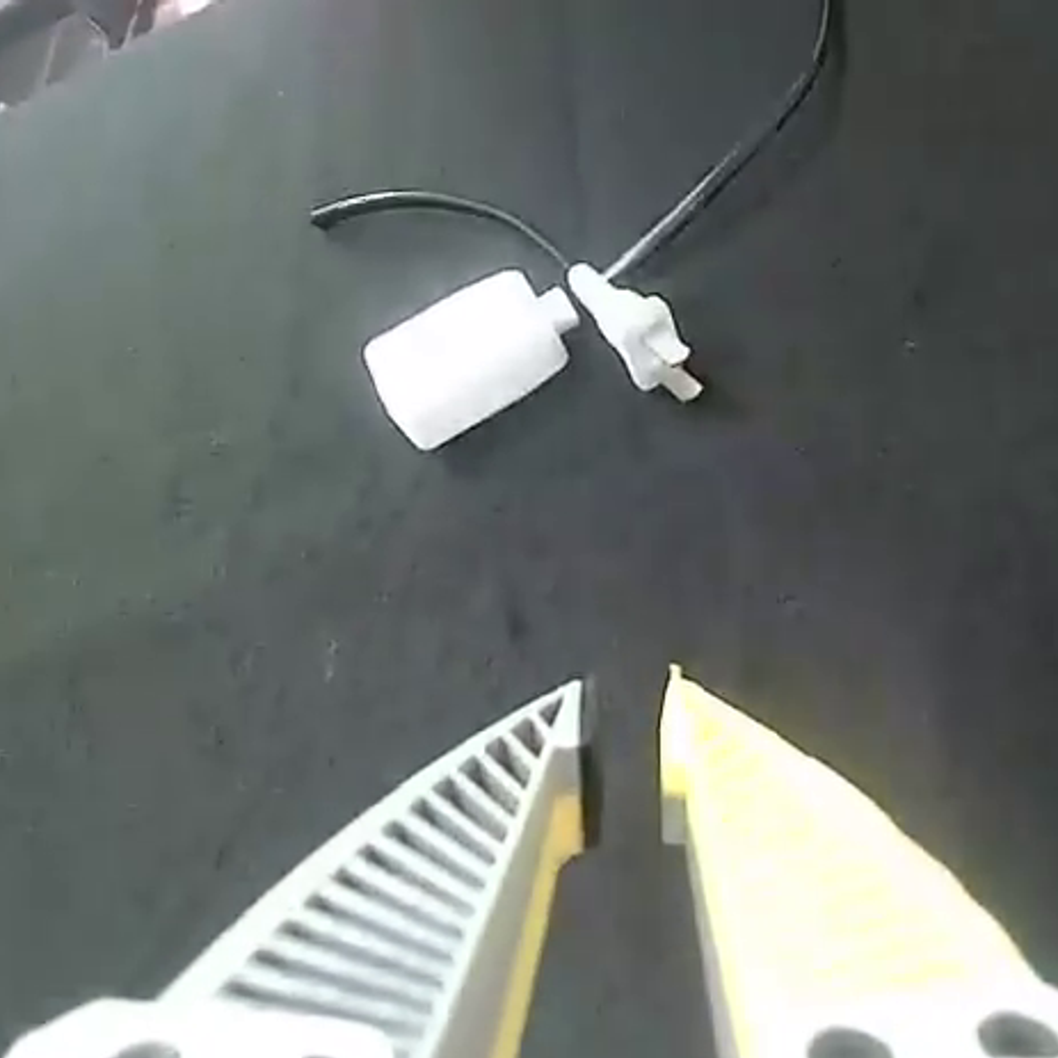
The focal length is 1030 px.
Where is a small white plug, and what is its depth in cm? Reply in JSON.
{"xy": [634, 321], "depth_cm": 26.7}
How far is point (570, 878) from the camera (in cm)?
23.6
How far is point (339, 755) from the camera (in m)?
0.277
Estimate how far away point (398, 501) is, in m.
0.307
